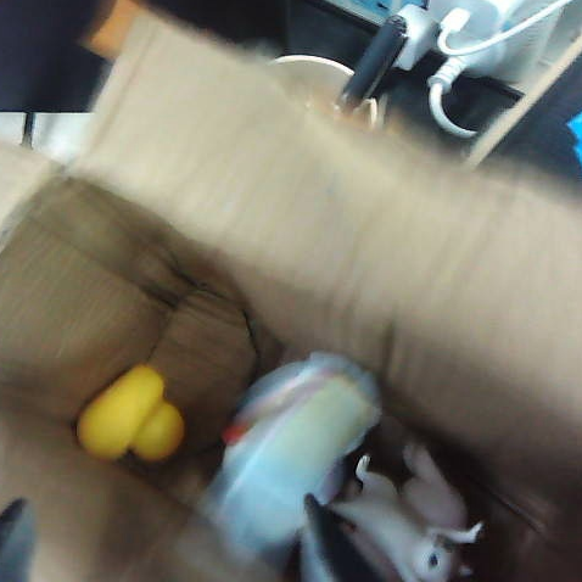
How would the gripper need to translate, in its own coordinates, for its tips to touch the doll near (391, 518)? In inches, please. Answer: right 2.7 in, down 3.6 in and forward 2.6 in
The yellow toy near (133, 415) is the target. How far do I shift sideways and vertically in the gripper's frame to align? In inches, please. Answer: left 1.3 in and down 3.6 in
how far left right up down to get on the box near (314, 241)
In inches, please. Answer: right 1.3 in and up 0.4 in
